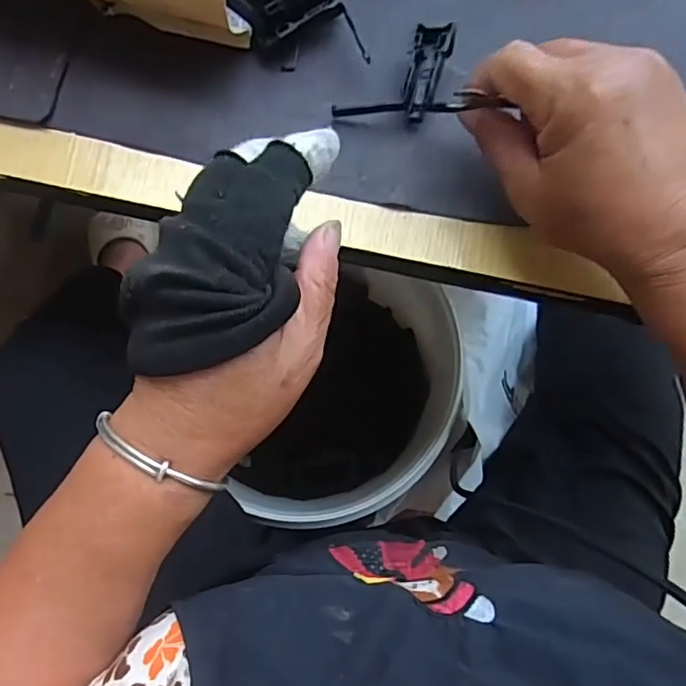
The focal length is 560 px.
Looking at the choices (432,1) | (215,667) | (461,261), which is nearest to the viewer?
(215,667)

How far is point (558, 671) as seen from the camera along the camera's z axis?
0.218 m

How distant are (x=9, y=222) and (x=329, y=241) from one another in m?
0.760

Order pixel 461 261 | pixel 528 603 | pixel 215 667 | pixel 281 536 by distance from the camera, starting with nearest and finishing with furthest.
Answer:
pixel 215 667 < pixel 528 603 < pixel 461 261 < pixel 281 536

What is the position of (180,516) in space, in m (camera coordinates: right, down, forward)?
(-0.071, 0.075, 0.230)

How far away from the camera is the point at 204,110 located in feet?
1.056

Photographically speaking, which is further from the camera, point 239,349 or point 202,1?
point 202,1

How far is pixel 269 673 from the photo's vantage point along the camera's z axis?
0.199 metres

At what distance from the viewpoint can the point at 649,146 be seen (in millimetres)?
252

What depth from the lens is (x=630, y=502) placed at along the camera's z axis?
469 millimetres

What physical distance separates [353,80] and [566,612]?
291 mm

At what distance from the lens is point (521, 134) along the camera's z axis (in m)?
0.279

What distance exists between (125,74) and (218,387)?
0.721ft

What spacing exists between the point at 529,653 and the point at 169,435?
0.558ft

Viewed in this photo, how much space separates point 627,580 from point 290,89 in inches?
16.41

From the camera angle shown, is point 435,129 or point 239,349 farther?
point 435,129

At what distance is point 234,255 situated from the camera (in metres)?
0.201

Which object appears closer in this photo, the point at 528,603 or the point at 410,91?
the point at 528,603

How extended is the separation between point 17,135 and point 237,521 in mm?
315

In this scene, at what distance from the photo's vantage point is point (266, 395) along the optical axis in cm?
21.7

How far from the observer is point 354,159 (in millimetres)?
322

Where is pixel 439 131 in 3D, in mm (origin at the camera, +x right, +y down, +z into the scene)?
(48, -111, 325)

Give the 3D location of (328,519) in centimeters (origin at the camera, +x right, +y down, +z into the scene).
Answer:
(-1.5, 14.9, 46.0)
